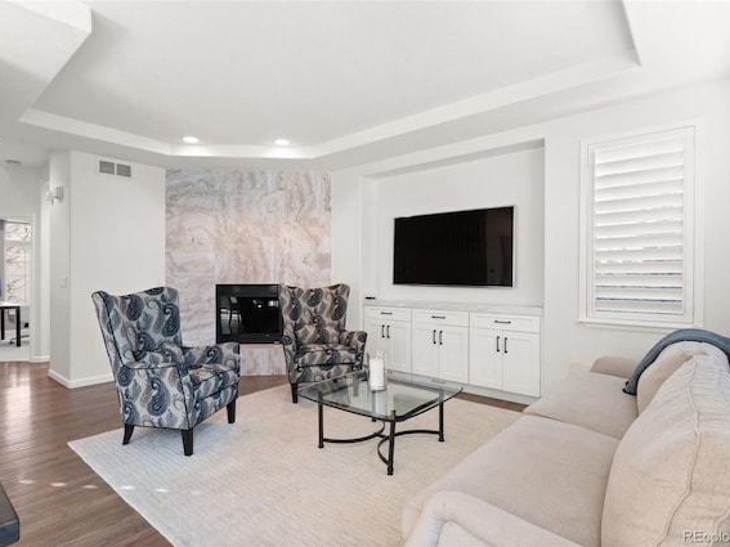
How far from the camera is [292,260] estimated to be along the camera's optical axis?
5536 mm

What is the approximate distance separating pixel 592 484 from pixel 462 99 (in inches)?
121

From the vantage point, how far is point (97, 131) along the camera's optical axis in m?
4.19

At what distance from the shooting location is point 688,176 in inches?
123

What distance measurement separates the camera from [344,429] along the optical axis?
331cm

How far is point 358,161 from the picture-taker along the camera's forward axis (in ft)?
16.8

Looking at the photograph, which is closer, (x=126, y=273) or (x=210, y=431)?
(x=210, y=431)

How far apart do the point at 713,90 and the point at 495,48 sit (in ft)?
5.24

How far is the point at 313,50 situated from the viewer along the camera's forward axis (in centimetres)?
280

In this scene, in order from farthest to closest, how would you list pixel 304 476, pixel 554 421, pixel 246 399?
pixel 246 399 → pixel 304 476 → pixel 554 421

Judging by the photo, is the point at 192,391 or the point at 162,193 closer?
the point at 192,391

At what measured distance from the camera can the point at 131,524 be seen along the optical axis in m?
2.07

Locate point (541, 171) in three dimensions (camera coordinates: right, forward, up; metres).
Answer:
(1.69, 4.20, 0.98)

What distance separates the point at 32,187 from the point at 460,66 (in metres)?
6.10

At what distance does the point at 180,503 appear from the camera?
225 centimetres

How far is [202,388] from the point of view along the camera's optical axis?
9.74 feet

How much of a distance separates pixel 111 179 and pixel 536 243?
467cm

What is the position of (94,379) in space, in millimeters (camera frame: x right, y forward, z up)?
(-2988, 4693, -1165)

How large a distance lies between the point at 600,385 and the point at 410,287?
274 centimetres

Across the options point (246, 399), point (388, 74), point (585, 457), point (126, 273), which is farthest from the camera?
point (126, 273)

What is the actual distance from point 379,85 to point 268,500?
9.62 ft

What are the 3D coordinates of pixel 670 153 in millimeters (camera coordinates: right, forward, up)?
(2228, 3219, 876)

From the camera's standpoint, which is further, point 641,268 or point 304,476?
point 641,268
